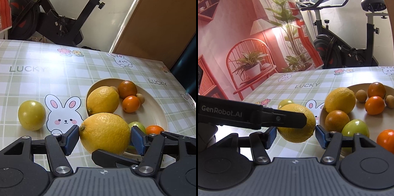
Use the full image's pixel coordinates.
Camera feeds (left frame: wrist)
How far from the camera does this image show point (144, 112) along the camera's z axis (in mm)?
326

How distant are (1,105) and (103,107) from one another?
0.607 feet

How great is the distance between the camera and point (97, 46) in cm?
129.3

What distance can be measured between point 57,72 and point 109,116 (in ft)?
0.718

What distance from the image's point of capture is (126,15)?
1.030 metres

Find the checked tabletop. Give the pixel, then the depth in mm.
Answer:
(12,80), 257 mm

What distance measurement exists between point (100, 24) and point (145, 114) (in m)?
1.074

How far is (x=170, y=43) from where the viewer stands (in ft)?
1.913

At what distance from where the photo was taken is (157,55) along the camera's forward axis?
2.105ft

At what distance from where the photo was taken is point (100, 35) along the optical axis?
3.983 ft

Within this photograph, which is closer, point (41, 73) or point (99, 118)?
point (99, 118)

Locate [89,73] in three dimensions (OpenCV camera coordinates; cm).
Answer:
(-2.2, -6.5, 36.5)

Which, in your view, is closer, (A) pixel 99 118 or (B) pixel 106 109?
(A) pixel 99 118

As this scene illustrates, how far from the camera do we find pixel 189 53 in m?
0.560

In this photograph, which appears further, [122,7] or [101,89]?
[122,7]

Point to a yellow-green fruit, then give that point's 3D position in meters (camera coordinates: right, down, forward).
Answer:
(31, 115), at (-0.095, 0.025, 0.186)

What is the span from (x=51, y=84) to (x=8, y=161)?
0.808 feet

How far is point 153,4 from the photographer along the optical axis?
18.86 inches

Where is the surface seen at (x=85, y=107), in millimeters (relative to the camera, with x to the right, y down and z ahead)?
(-22, 16, 248)
